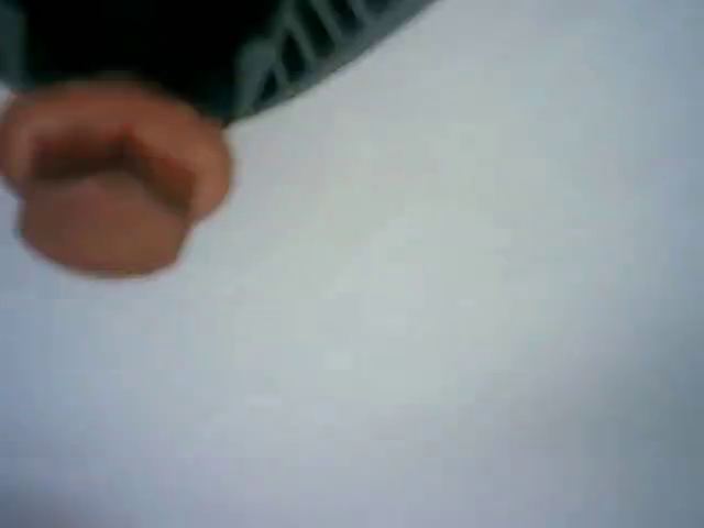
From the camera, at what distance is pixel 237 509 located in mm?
203

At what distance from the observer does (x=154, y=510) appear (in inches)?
8.19

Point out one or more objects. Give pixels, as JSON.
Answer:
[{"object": "dark sleeve", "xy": [121, 40]}]

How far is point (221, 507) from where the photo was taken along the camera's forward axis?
20.4 cm
